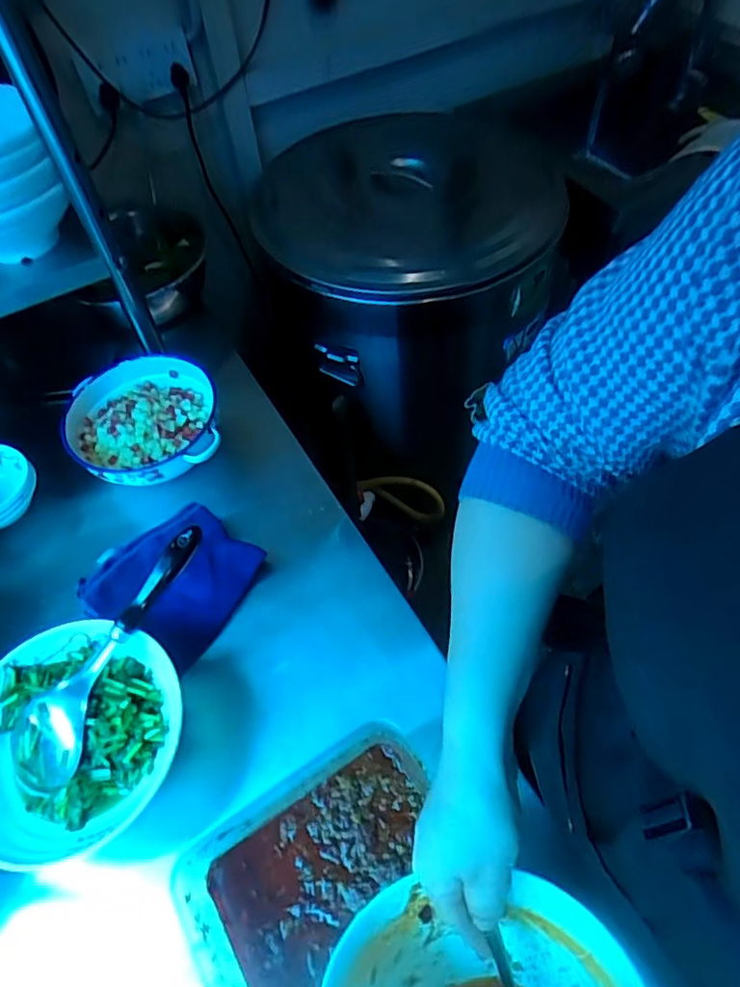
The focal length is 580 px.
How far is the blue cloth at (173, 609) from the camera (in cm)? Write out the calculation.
Edges: (198, 504), (111, 620)
True span across the line of sight ≈ 16.3 cm
Span in the image = sqrt((198 - 111)^2 + (620 - 504)^2) = 145 px
Depth = focal length * true span / span in the image = 580 * 16.3 / 145 = 65.2 cm
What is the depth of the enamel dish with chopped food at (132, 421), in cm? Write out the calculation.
Edges: (61, 434), (219, 434)
True span across the line of sight ≈ 20.2 cm
Span in the image = 219 - 61 = 158 px
Depth = focal length * true span / span in the image = 580 * 20.2 / 158 = 74.2 cm
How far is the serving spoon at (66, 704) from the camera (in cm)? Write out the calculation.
Edges: (191, 526), (45, 796)
True span across the line of sight ≈ 27.9 cm
Span in the image = sqrt((191 - 45)^2 + (796 - 526)^2) = 307 px
Depth = focal length * true span / span in the image = 580 * 27.9 / 307 = 52.7 cm
